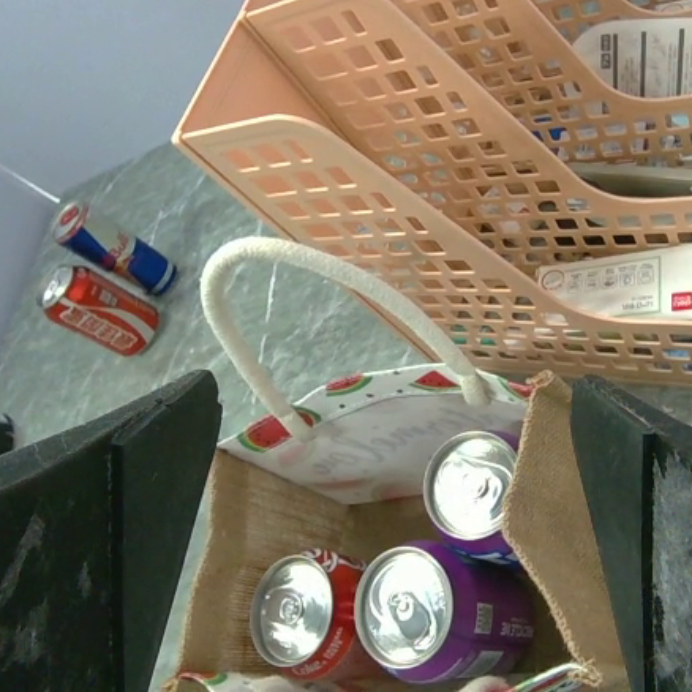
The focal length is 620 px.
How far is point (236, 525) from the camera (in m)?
0.346
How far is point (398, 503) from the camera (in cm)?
44.6
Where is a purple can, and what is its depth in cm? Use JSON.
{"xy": [443, 616], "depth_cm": 28.5}
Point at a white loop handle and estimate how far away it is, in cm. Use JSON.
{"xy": [259, 248], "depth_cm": 25.3}
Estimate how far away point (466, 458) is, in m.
0.318
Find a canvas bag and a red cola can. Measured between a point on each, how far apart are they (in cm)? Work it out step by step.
Canvas bag: pixel (267, 519), depth: about 36.8 cm
Red cola can: pixel (302, 604), depth: about 32.3 cm
Gap across the image: about 4.1 cm
Depth gap = 36.8 - 32.3 = 4.5 cm
Distance = sqrt(gap across the image^2 + depth gap^2) = sqrt(4.1^2 + 4.5^2) = 6.1 cm
